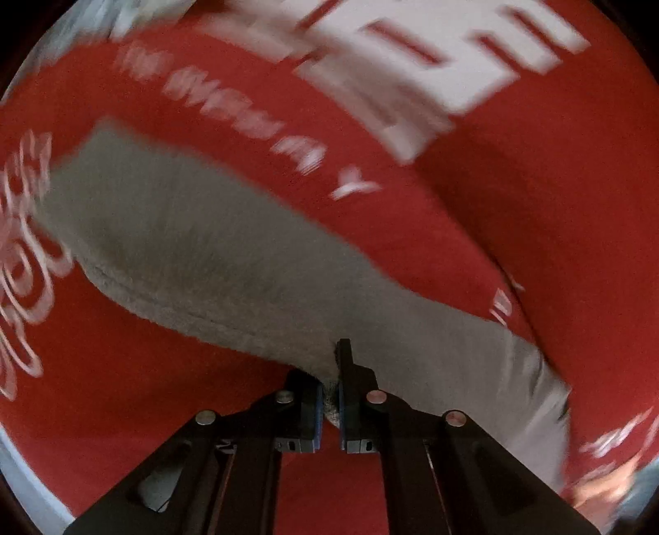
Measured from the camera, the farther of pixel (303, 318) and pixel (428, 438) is pixel (303, 318).
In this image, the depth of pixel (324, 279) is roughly 129 millimetres.
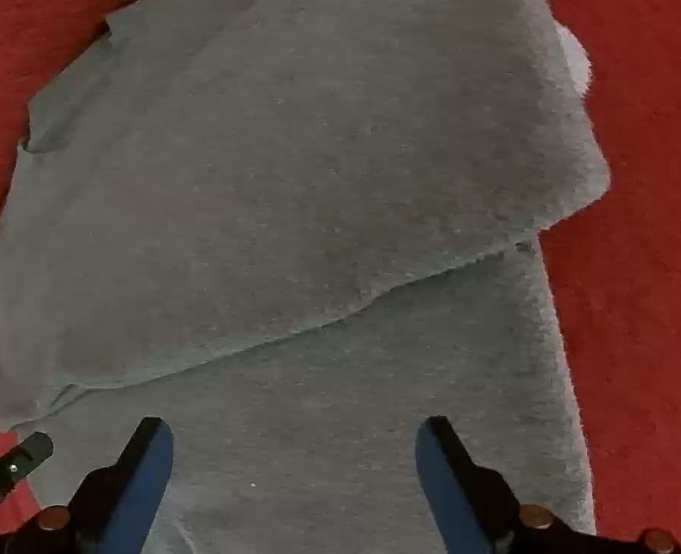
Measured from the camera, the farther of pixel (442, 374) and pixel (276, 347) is pixel (276, 347).
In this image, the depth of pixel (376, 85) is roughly 161 millimetres.
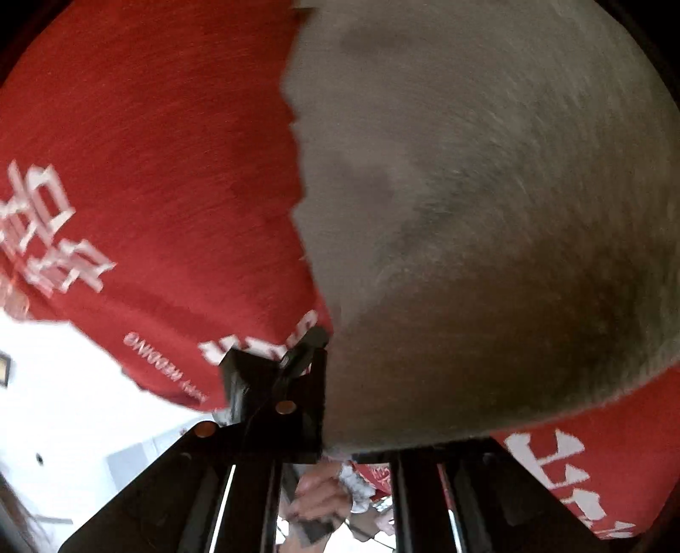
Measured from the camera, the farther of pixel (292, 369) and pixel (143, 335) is pixel (143, 335).
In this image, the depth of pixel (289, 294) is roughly 448 millimetres.
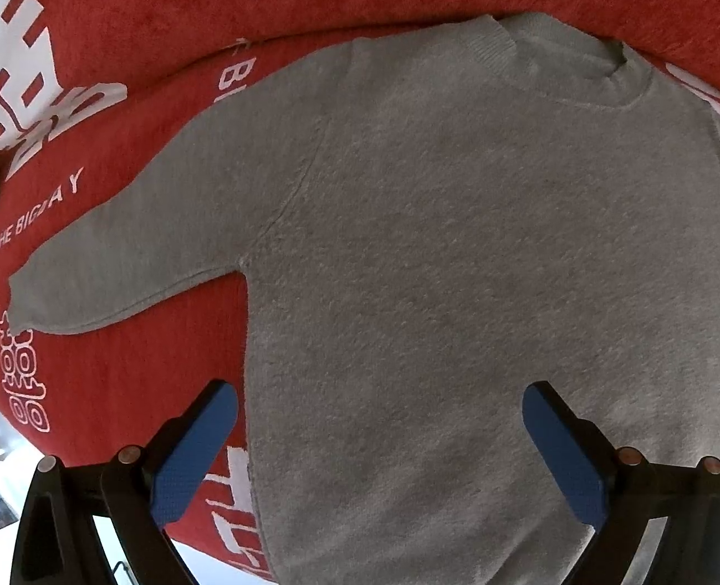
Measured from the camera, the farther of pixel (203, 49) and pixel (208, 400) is pixel (203, 49).
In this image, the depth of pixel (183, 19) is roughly 175 millimetres.
